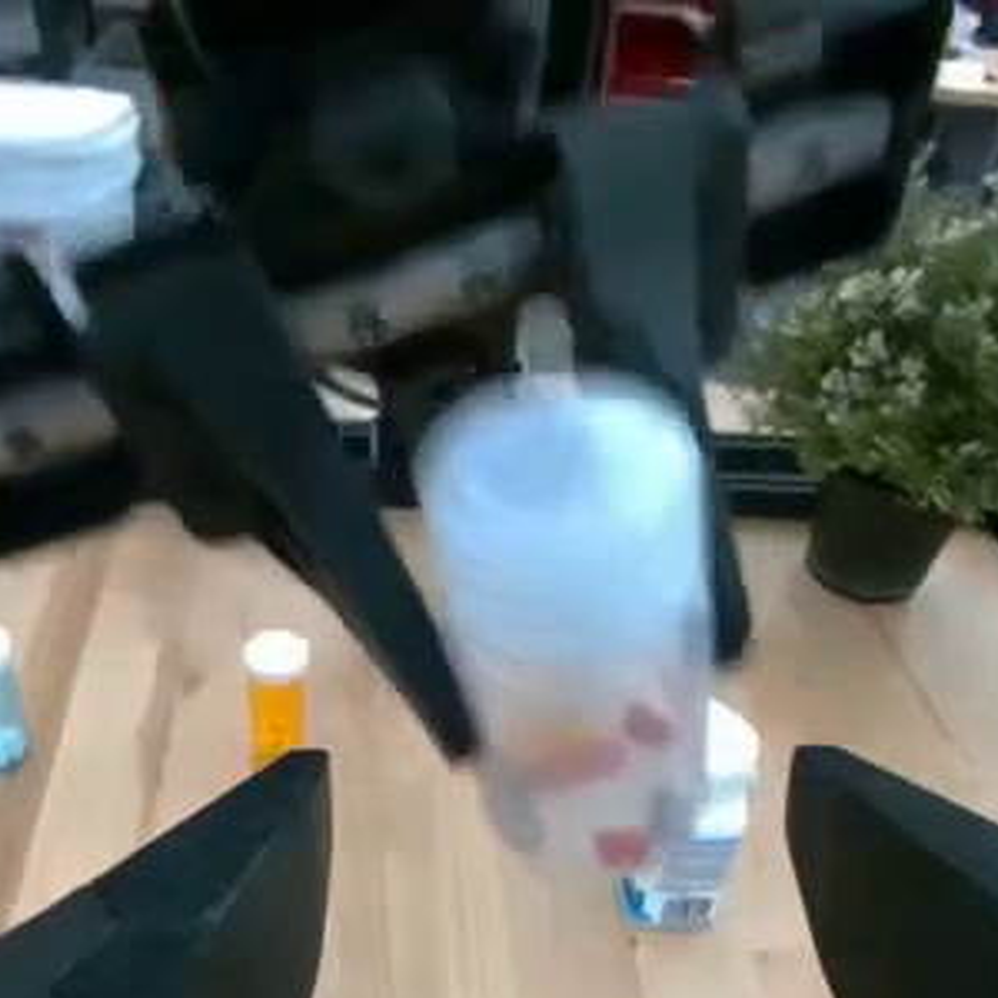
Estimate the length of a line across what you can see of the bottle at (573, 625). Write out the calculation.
Actual size ≈ 3.2 cm
Edges: (441, 629), (714, 621)
Size in pixels = √((714 − 441)² + (629 − 621)²) = 273 px
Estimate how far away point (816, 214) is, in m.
0.190
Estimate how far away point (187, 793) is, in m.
0.454
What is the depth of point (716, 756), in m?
0.381
